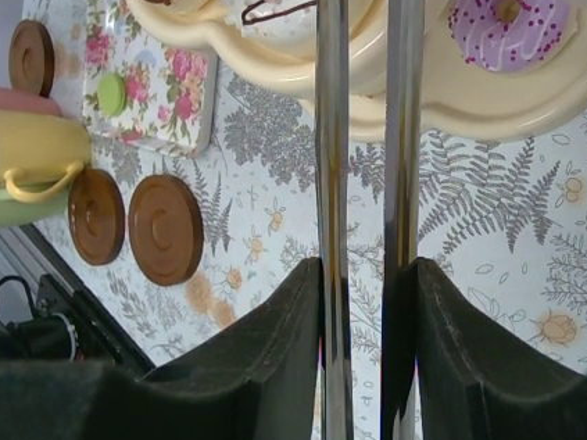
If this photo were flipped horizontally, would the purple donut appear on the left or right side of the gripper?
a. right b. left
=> b.
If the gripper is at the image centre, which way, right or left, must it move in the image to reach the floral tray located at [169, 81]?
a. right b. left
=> b.
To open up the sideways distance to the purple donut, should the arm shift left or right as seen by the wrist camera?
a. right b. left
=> b.
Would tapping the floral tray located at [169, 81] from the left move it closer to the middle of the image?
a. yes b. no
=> a.
